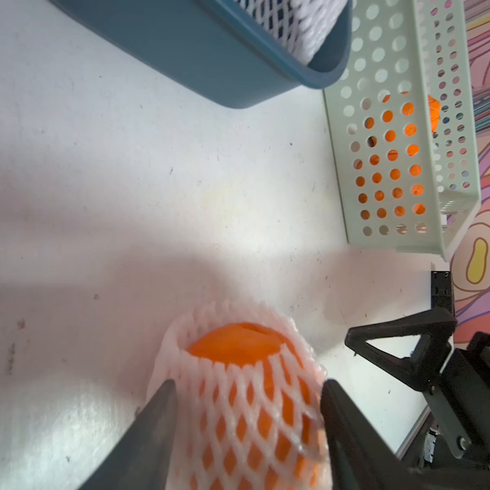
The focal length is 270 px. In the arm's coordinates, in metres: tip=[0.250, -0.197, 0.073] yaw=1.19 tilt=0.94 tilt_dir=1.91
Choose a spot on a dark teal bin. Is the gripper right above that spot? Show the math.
Dark teal bin: at (200, 39)
Where the gripper would land: (249, 395)
Error right in the image ≈ -0.012 m
Error up in the image ≈ 0.125 m
Image right, in the arm's axes = (cos(yaw), sin(yaw)) = (cos(1.19), sin(1.19)) = (0.372, 0.928)
Image up, in the arm's axes = (-sin(yaw), cos(yaw)) = (-0.928, 0.372)
Move = error right × image right + error up × image up = -0.012 × (0.372, 0.928) + 0.125 × (-0.928, 0.372) = (-0.120, 0.035) m
New position = tip + move = (0.250, -0.197) + (-0.120, 0.035) = (0.130, -0.162) m
Length of the move = √((-0.120)² + 0.035²) = 0.125 m
Lined up (within 0.02 m)? 0.125 ≥ 0.02, so no
